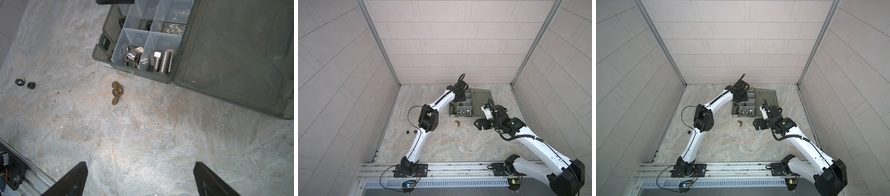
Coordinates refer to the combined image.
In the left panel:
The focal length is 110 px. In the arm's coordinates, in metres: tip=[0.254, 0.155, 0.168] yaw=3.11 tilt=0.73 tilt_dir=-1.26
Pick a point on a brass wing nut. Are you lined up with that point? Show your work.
Brass wing nut: pixel (116, 92)
Spot straight below the gripper: (159, 143)
Offset right in the picture ≈ -0.098 m
Offset up in the picture ≈ 0.113 m
Picture right, in the arm's axes = (cos(yaw), sin(yaw)) = (cos(3.11), sin(3.11)) = (-1.000, 0.032)
Picture up, in the arm's axes = (-sin(yaw), cos(yaw)) = (-0.032, -1.000)
Move = offset right × picture right + offset up × picture up = -0.098 × (-1.000, 0.032) + 0.113 × (-0.032, -1.000) = (0.094, -0.116) m
Goal = tip + move = (0.254, 0.155) + (0.094, -0.116) = (0.348, 0.039) m
Distance to move = √(0.094² + (-0.116)²) = 0.149 m
Lined up (within 0.02 m)? 0.149 ≥ 0.02, so no
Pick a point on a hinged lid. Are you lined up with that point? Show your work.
Hinged lid: pixel (234, 56)
Spot straight below the gripper: (159, 143)
Offset right in the picture ≈ 0.162 m
Offset up in the picture ≈ 0.167 m
Picture right, in the arm's axes = (cos(yaw), sin(yaw)) = (cos(3.11), sin(3.11)) = (-1.000, 0.032)
Picture up, in the arm's axes = (-sin(yaw), cos(yaw)) = (-0.032, -1.000)
Move = offset right × picture right + offset up × picture up = 0.162 × (-1.000, 0.032) + 0.167 × (-0.032, -1.000) = (-0.167, -0.162) m
Goal = tip + move = (0.254, 0.155) + (-0.167, -0.162) = (0.087, -0.007) m
Distance to move = √((-0.167)² + (-0.162)²) = 0.233 m
Lined up (within 0.02 m)? 0.233 ≥ 0.02, so no
